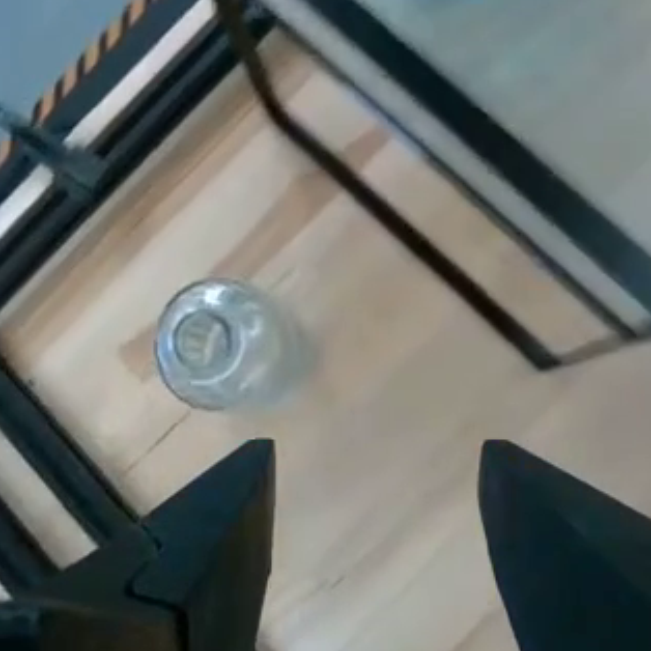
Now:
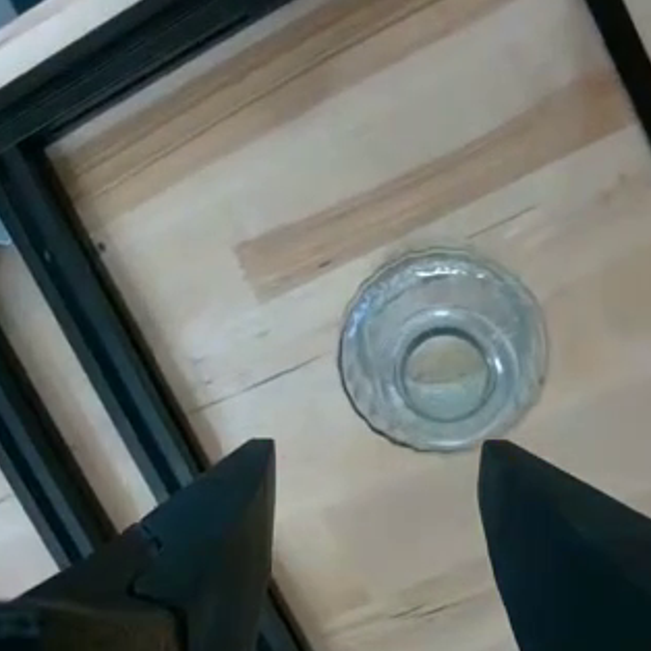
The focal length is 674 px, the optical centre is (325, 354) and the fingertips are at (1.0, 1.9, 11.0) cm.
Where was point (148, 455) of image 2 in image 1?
[93, 524]
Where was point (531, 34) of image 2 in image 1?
[260, 163]
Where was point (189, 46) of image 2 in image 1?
[58, 236]
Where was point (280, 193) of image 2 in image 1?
[137, 308]
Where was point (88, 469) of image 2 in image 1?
[51, 550]
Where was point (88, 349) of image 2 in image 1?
[33, 453]
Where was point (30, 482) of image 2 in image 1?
[7, 565]
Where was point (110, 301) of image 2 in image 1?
[44, 416]
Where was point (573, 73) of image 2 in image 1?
[292, 176]
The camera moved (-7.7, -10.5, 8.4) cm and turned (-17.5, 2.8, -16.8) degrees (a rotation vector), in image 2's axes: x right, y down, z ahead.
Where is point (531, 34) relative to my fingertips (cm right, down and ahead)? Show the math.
Same point in image 1: (260, 163)
Lens distortion: small
Corrected for the turn = (260, 163) rotated by (17.5, -2.8, 16.8) degrees = (315, -106)
Disparity in x = 315 - 531 = -216 px
Pixels from centre = 315 - 325 = -10 px
Depth = (focal length * move right - pixels from centre * move ahead) / disparity = (674 * (-7.7) - (-10) * 8.4) / (-216) = (-5189.8 - (-84)) / (-216) = -5105.8 / (-216) = 23.6 cm
Right of the camera: about 7.3 cm
Down from the camera: about -11.4 cm
Offset = (right, down, depth) - fingertips = (7.3, -11.4, 23.6) - (1.0, 1.9, 11.0) = (6.3, -13.3, 12.6) cm
Between the fingers? no
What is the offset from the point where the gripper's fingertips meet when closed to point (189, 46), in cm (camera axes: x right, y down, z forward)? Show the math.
Same point in image 1: (58, 236)
Lens distortion: small
Corrected for the turn = (58, 236) rotated by (17.5, -2.8, 16.8) degrees = (67, -92)
Disparity in y = -92 - 46 = -138 px
Pixels from centre = -92 - 354 = -446 px
Depth = (focal length * move down - pixels from centre * move ahead) / disparity = (674 * (-10.5) - (-446) * 8.4) / (-138) = (-7077 - (-3746.4)) / (-138) = -3330.6 / (-138) = 24.1 cm
Right of the camera = (x - centre x) * depth / focal length = (189 - 325) * 24.1 / 674 = -4.9 cm
Down from the camera = (y - centre y) * depth / focal length = (46 - 354) * 24.1 / 674 = -11.0 cm
Offset = (right, down, depth) - fingertips = (-4.9, -11.0, 24.1) - (1.0, 1.9, 11.0) = (-5.9, -12.9, 13.1) cm
Between the fingers? no
